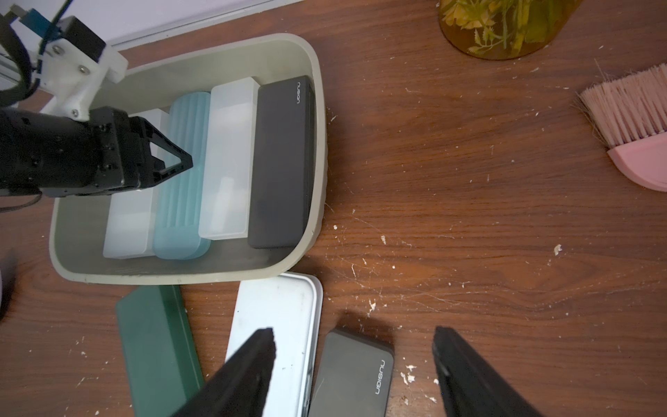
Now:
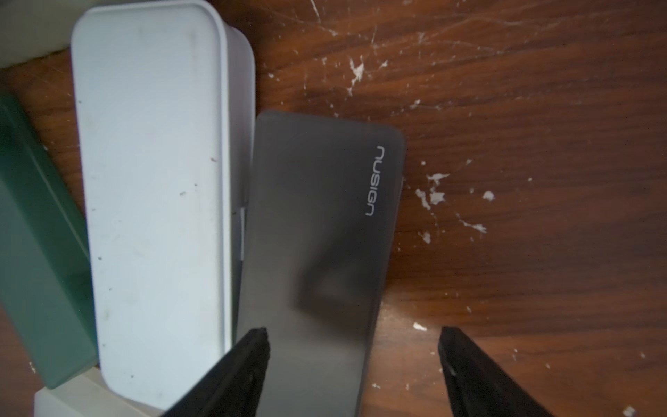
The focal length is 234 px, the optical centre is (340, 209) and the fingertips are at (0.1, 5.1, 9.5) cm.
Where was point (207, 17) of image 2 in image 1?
[309, 286]
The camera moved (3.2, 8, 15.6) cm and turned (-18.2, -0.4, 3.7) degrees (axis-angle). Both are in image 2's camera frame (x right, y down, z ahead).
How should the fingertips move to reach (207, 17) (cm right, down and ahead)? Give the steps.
Match in image 1: (309, 286)
Lens distortion: small, but non-square pixels can throw off triangulation
Depth ~ 10.8 cm
Right of the camera ~ -6.2 cm
Down from the camera ~ -8.3 cm
From the fingertips = (right, down, depth) - fingertips = (-6.2, -8.3, 10.8) - (0.1, 5.1, 9.5) = (-6.3, -13.4, 1.3) cm
Would the fingertips close on that exact spot? no
